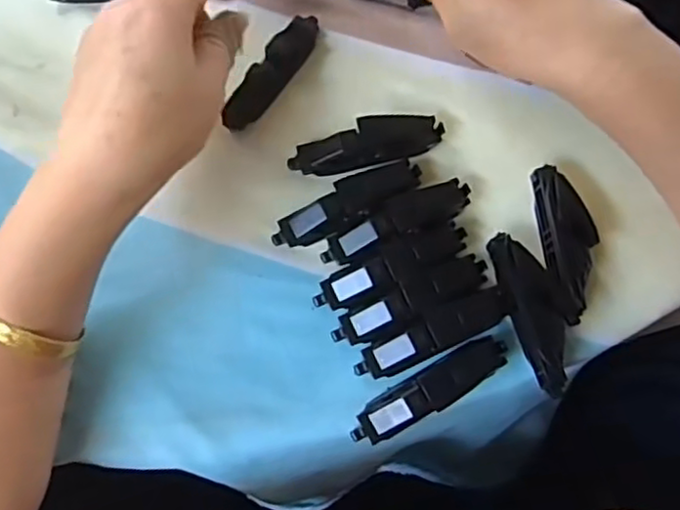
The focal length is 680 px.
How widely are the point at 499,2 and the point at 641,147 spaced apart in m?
0.094

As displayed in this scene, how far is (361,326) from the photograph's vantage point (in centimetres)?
32.5

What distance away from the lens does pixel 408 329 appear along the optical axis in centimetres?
32.0

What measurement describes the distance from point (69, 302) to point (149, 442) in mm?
79

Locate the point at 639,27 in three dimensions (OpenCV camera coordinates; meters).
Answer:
(0.136, -0.103, 0.306)

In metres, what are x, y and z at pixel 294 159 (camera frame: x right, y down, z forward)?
(-0.024, -0.050, 0.357)

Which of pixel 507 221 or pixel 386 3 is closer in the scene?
pixel 507 221

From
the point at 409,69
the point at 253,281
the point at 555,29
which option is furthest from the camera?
the point at 409,69

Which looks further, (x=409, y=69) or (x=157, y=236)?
(x=409, y=69)

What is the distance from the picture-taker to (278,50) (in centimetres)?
37.0

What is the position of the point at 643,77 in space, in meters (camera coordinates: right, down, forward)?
(0.133, -0.078, 0.297)

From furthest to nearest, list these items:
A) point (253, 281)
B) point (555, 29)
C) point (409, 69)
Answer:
point (409, 69) → point (253, 281) → point (555, 29)

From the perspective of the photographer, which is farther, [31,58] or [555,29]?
[31,58]

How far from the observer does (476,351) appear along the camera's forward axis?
1.047ft

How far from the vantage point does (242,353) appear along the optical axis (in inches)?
12.96

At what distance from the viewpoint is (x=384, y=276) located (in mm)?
324

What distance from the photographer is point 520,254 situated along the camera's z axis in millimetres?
331

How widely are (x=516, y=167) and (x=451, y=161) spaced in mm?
34

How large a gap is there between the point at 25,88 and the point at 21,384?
0.181 meters

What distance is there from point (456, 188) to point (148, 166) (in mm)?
155

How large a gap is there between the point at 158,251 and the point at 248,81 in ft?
0.337

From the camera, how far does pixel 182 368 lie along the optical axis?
0.323m

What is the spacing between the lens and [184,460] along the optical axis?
31.9 centimetres
